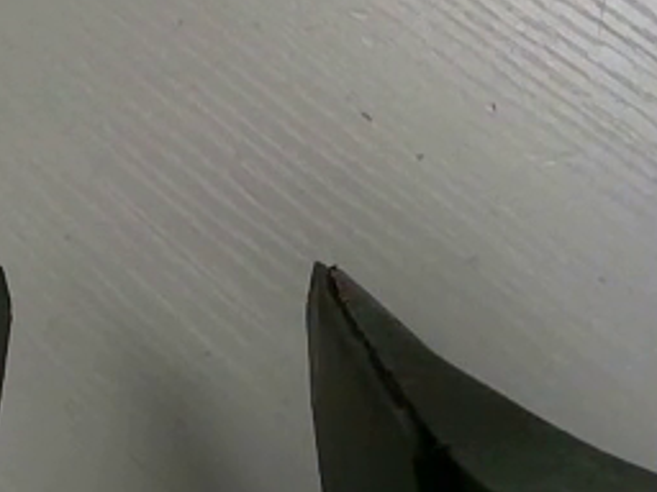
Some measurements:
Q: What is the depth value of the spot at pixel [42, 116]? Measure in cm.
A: Its depth is about 22.0 centimeters.
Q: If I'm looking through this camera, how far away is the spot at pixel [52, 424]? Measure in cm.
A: It's about 22.5 centimeters away.
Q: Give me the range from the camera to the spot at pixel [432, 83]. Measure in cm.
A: The depth is 20.6 centimeters.
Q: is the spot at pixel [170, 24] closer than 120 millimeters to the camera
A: No
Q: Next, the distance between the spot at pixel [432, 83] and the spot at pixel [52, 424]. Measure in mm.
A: Best guess: 113 millimeters.
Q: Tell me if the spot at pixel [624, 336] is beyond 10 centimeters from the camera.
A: Yes
